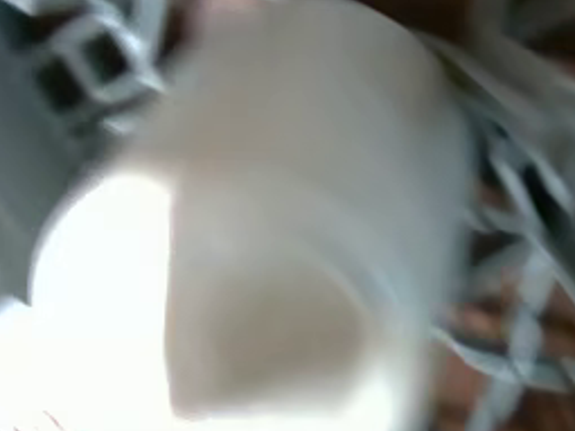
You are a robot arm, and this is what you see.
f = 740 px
Looking through the camera, the spot at x=237, y=226 is about 9.6 centimeters away.
Looking through the camera, the spot at x=352, y=89 is about 12.0 centimeters away.
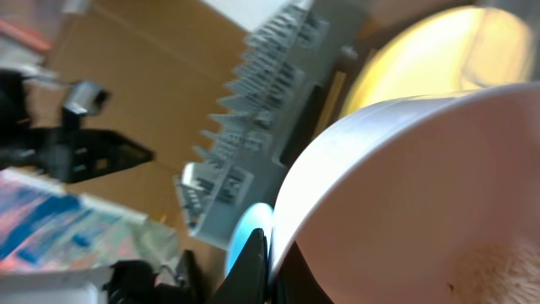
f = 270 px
Looking through the camera, the spot at x=511, y=206 is about 12.1 centimeters away.
Looking through the camera, the spot at x=211, y=13 is about 101.1 centimeters away.
